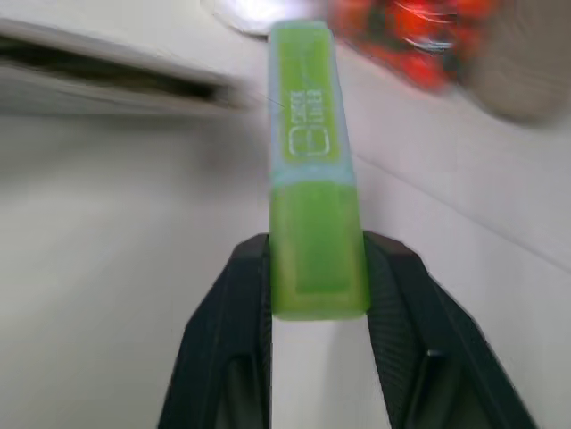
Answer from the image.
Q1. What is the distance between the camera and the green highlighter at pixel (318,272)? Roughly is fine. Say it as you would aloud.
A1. Eighty-four millimetres.

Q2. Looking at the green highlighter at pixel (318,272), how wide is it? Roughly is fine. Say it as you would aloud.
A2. Twenty-two millimetres.

